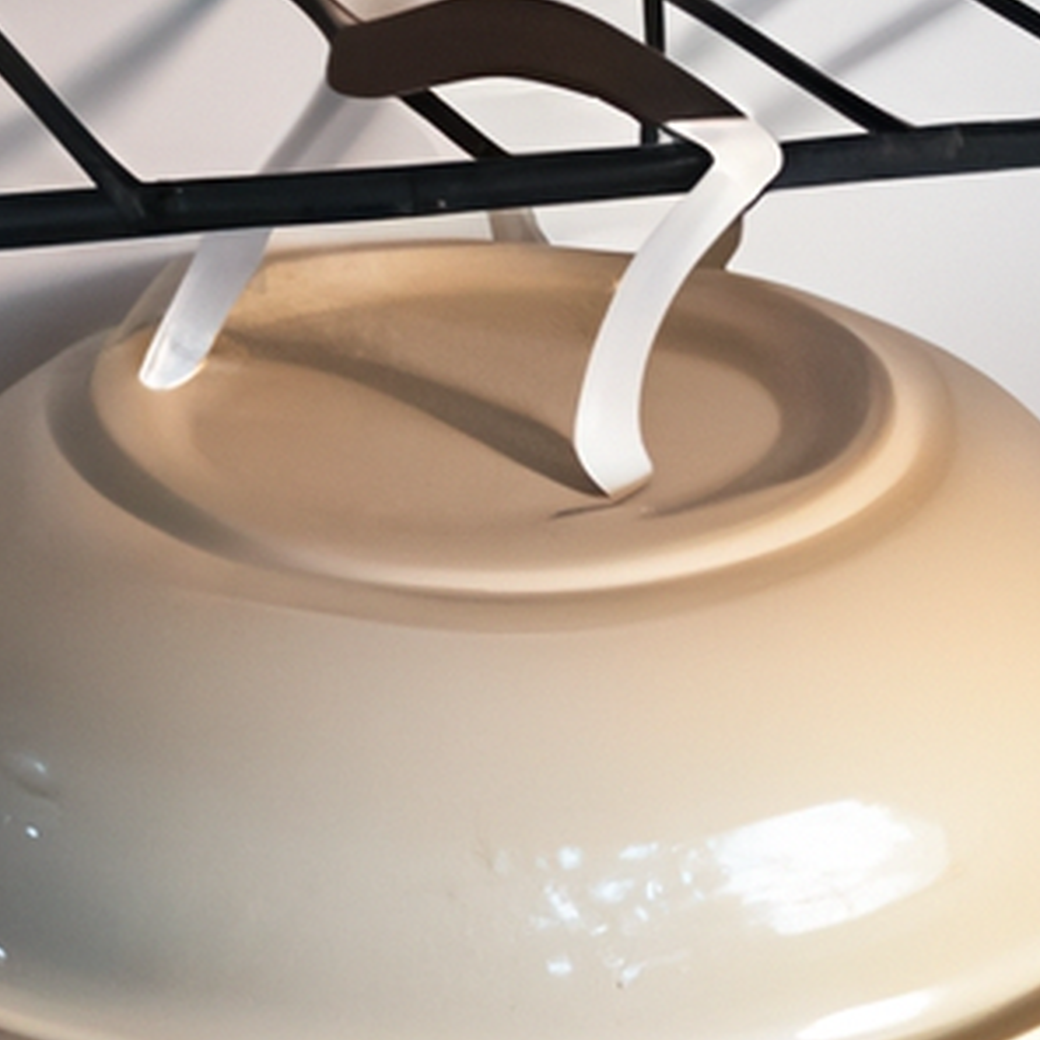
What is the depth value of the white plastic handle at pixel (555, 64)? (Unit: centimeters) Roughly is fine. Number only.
61

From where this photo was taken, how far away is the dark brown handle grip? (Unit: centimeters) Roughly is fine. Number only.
62

